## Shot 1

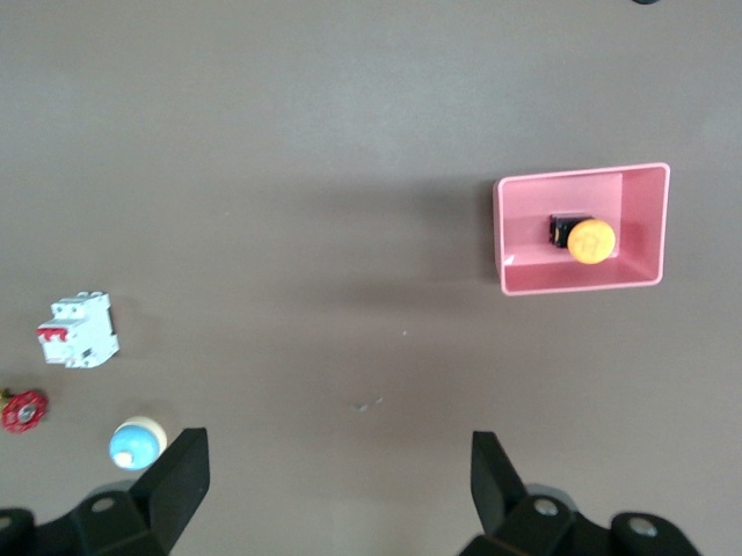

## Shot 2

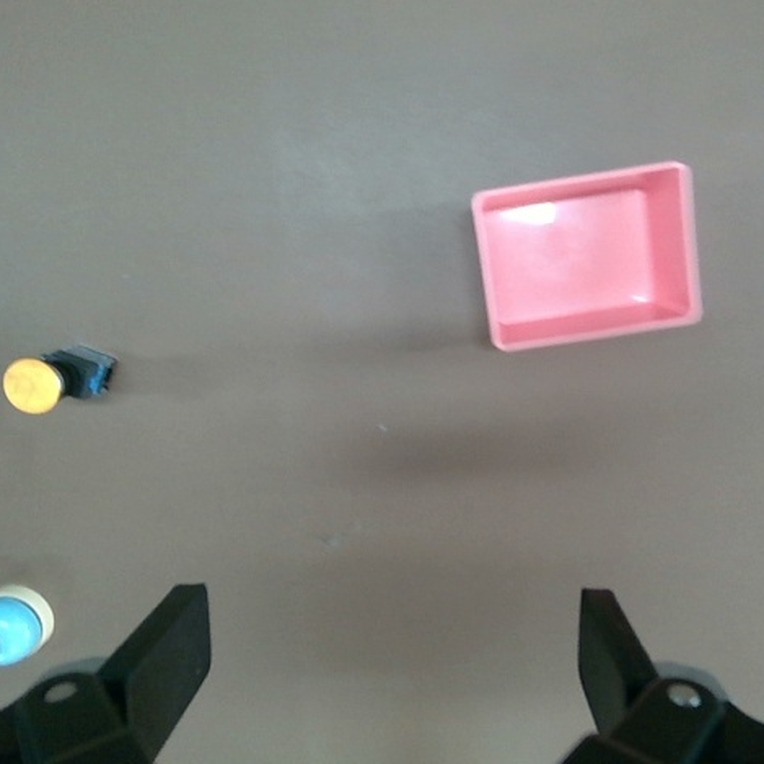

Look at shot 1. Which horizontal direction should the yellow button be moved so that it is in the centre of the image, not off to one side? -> Left.
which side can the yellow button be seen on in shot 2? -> Left.
